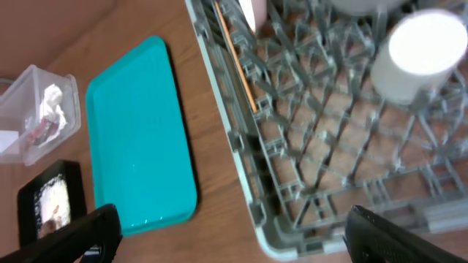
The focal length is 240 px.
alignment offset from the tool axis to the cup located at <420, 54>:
Right 17 cm, up 5 cm.
